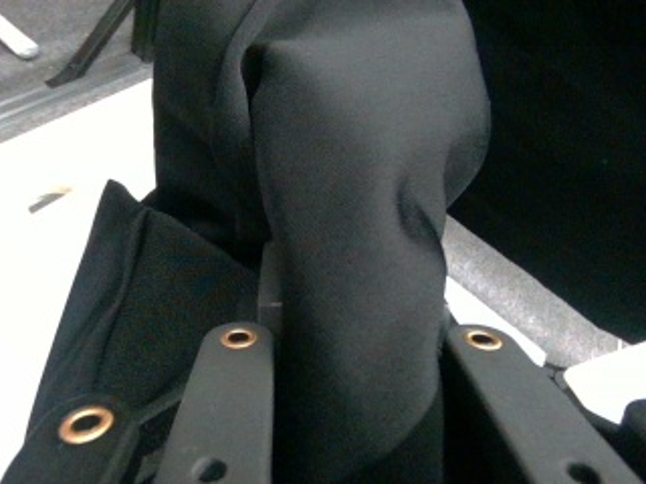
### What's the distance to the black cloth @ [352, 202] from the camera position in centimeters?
Looks like 7.7 centimeters.

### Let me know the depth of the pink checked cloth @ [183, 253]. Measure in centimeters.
I don't see the pink checked cloth anywhere in the frame.

